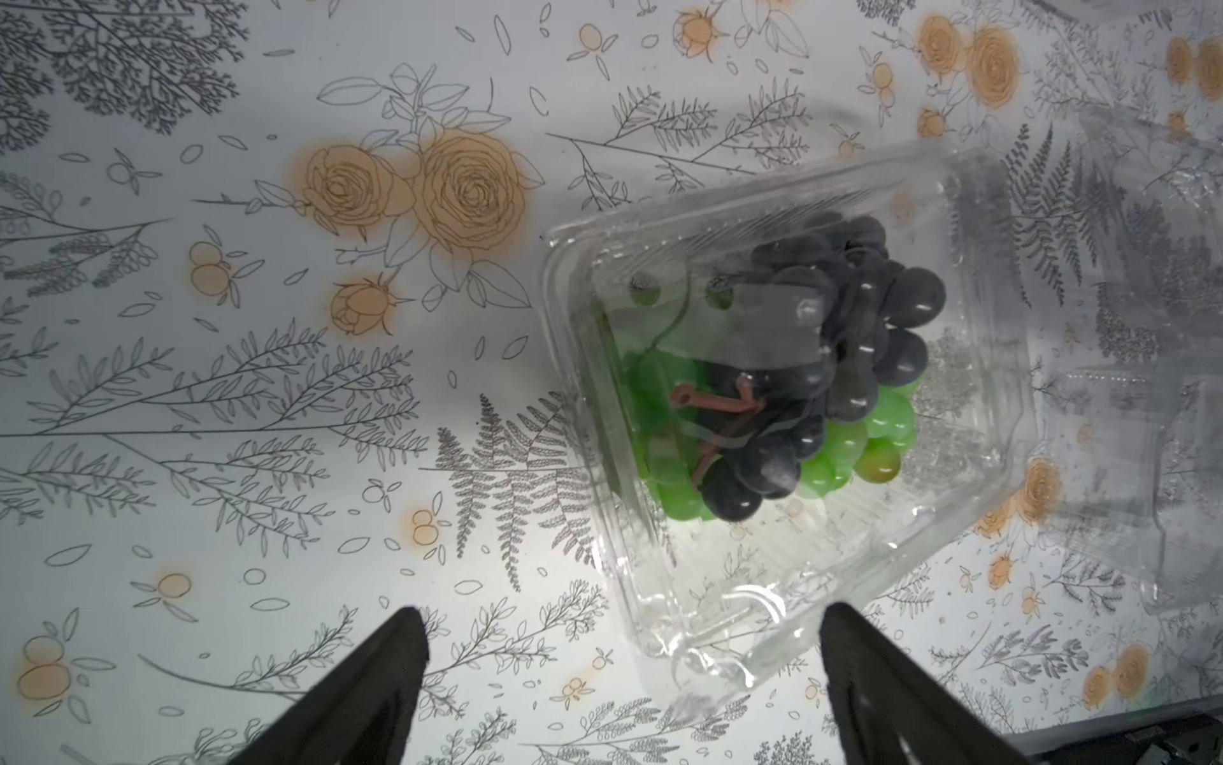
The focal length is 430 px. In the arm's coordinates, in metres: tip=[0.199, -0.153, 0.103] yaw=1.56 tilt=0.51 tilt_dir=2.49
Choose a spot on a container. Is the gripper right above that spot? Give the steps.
Container: pixel (745, 596)
Spot straight below the gripper: (548, 493)
Gap right in the image ≈ 0.097 m
Gap up in the image ≈ -0.058 m
Image right, in the arm's axes = (cos(yaw), sin(yaw)) = (cos(1.56), sin(1.56)) = (0.011, 1.000)
Image up, in the arm's axes = (-sin(yaw), cos(yaw)) = (-1.000, 0.011)
Move = gap right × image right + gap up × image up = 0.097 × (0.011, 1.000) + (-0.058) × (-1.000, 0.011) = (0.059, 0.096) m
Goal = tip + move = (0.199, -0.153) + (0.059, 0.096) = (0.258, -0.057) m
Distance to move = √(0.059² + 0.096²) = 0.113 m
Lined up (within 0.02 m)? 0.113 ≥ 0.02, so no
